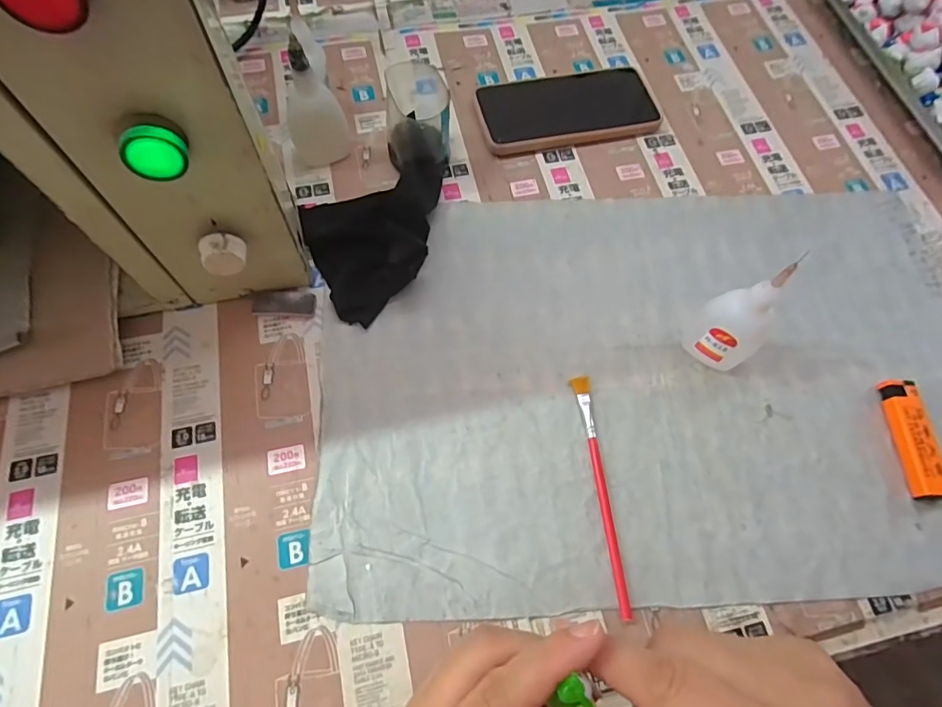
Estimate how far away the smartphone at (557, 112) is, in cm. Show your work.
Opposite edges: (481, 126), (653, 99)
True size parallel to the image plane: about 16.1 cm
Apparent size = sqrt((653 - 481)^2 + (126 - 99)^2) = 174 px
Focal length: about 500 px
Depth = focal length * true size / apparent size = 500 * 16.1 / 174 = 46.3 cm
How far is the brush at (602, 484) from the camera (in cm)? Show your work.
Opposite edges: (578, 376), (623, 621)
True size parallel to the image plane: about 16.1 cm
Apparent size = sqrt((623 - 578)^2 + (621 - 376)^2) = 249 px
Depth = focal length * true size / apparent size = 500 * 16.1 / 249 = 32.3 cm
